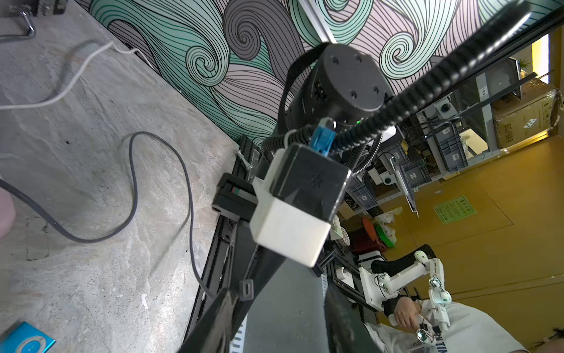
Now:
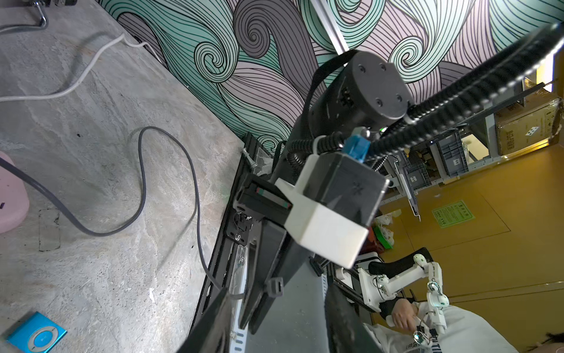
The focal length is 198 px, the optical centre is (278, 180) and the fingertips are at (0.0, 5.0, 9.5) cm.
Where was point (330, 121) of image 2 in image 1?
[307, 116]
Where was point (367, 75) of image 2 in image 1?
[340, 67]
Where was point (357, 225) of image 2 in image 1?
[319, 220]
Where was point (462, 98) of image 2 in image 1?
[424, 82]
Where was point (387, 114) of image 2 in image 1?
[362, 106]
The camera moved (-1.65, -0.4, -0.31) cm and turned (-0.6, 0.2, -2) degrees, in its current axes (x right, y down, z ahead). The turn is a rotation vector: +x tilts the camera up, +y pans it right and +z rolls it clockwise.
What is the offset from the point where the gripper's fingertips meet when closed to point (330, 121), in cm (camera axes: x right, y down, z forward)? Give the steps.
Same point in image 1: (307, 116)
Lens distortion: small, but non-square pixels can throw off triangulation
Depth by eye ≈ 17.2 cm
Right of the camera ≈ 4.6 cm
Down from the camera ≈ -4.8 cm
From the fingertips = (right, down, depth) - fingertips = (4.6, -4.8, 17.2) - (0.0, 5.0, 9.5) = (4.6, -9.8, 7.7) cm
If I closed now, would that point be between the fingertips? no
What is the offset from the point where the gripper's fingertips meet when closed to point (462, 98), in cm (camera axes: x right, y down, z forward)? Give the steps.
Same point in image 1: (424, 82)
Lens distortion: small
Corrected for the turn = (424, 82) rotated by (0.6, -0.2, 2) degrees = (427, 85)
Parallax in x = 427 - 462 = -35 px
Pixels from centre = 427 - 278 = 149 px
Depth = (focal length · move right - pixels from centre · move ahead) / parallax = (198 · (-1.65) - 149 · (-0.31)) / (-35) = (-326.7 - (-46.19)) / (-35) = -280.51 / (-35) = 8.0 cm
Right of the camera ≈ 7.5 cm
Down from the camera ≈ -3.1 cm
From the fingertips = (right, down, depth) - fingertips = (7.5, -3.1, 8.0) - (0.0, 5.0, 9.5) = (7.5, -8.1, -1.5) cm
If I closed now, would that point be between the fingertips? no
